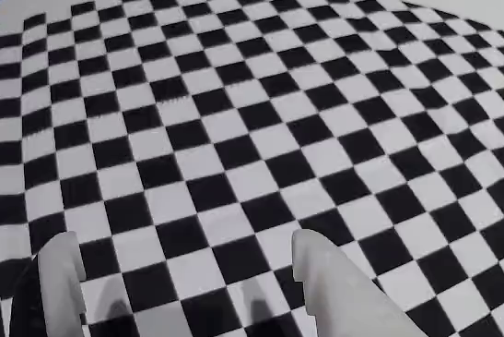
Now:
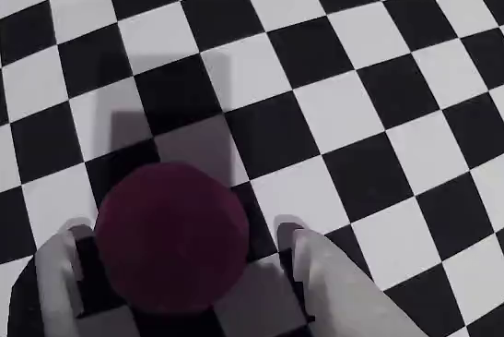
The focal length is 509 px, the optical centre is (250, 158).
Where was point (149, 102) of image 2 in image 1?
[192, 320]
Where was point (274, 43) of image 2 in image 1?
[278, 279]
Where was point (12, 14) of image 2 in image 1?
[82, 243]
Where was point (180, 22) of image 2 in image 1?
[211, 264]
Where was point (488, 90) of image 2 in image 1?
[436, 296]
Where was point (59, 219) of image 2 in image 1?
out of view
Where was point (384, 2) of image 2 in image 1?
[358, 241]
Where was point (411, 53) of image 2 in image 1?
[377, 277]
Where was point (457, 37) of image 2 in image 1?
[413, 260]
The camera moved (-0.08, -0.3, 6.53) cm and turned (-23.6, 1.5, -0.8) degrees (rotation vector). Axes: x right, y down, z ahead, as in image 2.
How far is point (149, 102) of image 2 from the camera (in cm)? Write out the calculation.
In image 1: (192, 320)
Lens distortion: too large to triangulate
Depth ≈ 14.0 cm
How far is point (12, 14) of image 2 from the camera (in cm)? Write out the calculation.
In image 1: (82, 243)
Lens distortion: too large to triangulate
Depth ≈ 15.0 cm
